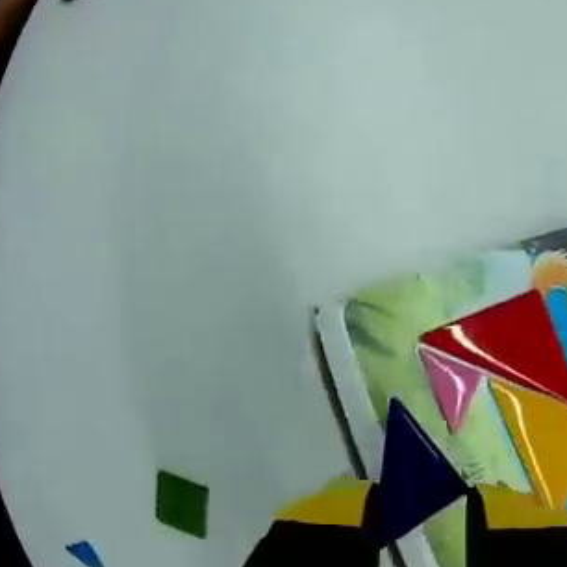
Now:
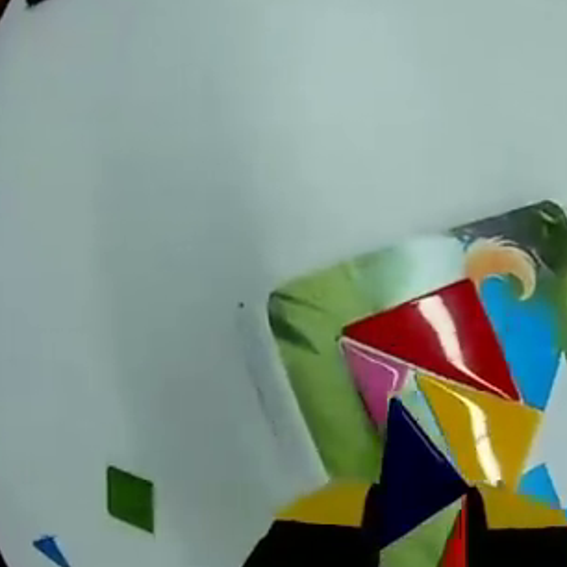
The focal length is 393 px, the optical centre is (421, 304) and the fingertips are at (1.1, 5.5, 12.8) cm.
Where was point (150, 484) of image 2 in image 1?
[205, 490]
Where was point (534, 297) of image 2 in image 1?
out of view
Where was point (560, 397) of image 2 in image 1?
out of view
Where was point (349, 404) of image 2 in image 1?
[425, 410]
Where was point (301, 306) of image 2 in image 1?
[377, 313]
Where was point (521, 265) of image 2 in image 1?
out of view
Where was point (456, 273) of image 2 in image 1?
[525, 284]
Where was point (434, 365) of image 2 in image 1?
[505, 372]
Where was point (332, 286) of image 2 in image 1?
[406, 293]
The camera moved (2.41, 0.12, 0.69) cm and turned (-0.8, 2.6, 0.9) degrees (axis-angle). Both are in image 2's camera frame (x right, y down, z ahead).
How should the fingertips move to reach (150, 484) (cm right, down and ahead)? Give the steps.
Match in image 1: (205, 490)
Lens distortion: too large to triangulate
Depth ~ 15.3 cm
Right of the camera ~ -14.2 cm
Down from the camera ~ 9.4 cm
Offset = (right, down, depth) - fingertips = (-14.2, 9.4, 15.3) - (1.1, 5.5, 12.8) = (-15.3, 3.9, 2.5) cm
Between the fingers? no
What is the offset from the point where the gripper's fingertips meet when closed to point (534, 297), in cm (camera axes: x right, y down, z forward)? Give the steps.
Match in image 1: out of view, so can't triangulate
Depth ~ 17.8 cm
Right of the camera ~ 5.3 cm
Down from the camera ~ -0.3 cm
Offset = (right, down, depth) - fingertips = (5.3, -0.3, 17.8) - (1.1, 5.5, 12.8) = (4.2, -5.8, 5.0) cm
Between the fingers? no
